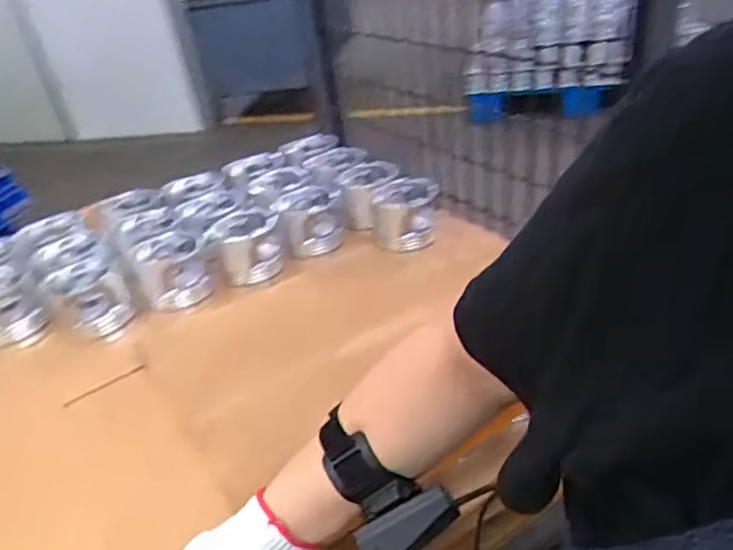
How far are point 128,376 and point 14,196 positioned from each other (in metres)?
1.292

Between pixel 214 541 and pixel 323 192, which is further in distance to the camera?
pixel 323 192

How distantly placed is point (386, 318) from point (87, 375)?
1.254 ft

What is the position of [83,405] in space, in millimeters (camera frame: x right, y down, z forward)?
(-339, 156, 719)

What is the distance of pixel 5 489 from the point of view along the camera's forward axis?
0.681m

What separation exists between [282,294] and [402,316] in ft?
0.564

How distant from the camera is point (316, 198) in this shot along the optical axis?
93.4 cm

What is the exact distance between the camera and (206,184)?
1028 millimetres

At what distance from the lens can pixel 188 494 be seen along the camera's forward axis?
0.756 m

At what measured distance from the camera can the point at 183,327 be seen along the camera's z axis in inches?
31.42

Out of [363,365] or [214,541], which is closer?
[214,541]

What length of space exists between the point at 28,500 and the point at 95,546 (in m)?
0.092

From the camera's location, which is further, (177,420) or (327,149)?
(327,149)

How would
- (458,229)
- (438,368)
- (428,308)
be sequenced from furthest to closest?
(458,229) → (428,308) → (438,368)

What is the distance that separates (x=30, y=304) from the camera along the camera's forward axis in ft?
2.652

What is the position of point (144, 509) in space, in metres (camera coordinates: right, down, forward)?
(-0.269, 0.285, 0.729)

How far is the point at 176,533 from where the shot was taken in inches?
29.08

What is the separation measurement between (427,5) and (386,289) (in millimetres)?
634

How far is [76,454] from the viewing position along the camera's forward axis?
0.706 m

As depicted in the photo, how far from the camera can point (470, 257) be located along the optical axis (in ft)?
2.898

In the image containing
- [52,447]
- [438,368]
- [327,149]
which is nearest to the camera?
[438,368]

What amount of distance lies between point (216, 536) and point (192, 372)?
0.350m

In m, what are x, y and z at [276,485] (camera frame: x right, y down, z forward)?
(-0.063, 0.148, 0.422)
